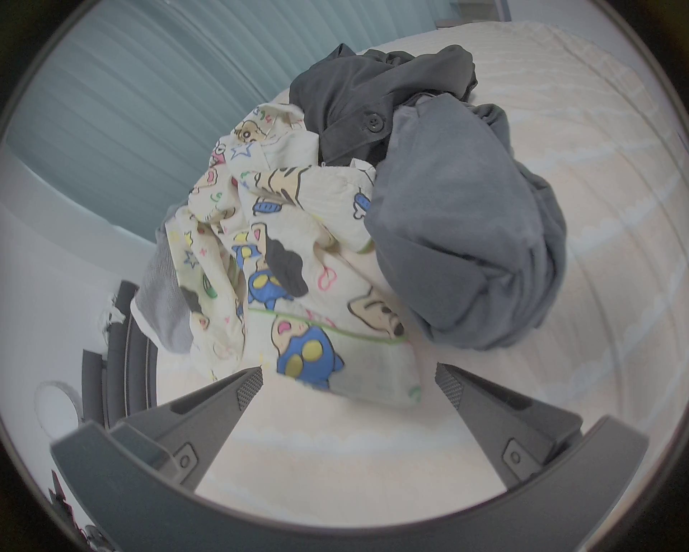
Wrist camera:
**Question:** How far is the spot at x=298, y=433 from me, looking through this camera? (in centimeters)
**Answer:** Close to 10.9 cm.

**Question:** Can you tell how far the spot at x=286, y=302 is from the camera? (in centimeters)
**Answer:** Its depth is about 12.0 cm.

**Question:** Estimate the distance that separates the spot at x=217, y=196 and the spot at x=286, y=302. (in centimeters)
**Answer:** Approximately 15.5 cm.

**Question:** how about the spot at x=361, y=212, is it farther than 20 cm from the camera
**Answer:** No

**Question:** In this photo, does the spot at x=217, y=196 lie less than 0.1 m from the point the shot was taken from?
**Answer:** No

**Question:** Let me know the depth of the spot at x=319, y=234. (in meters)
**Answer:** 0.106 m from the camera.

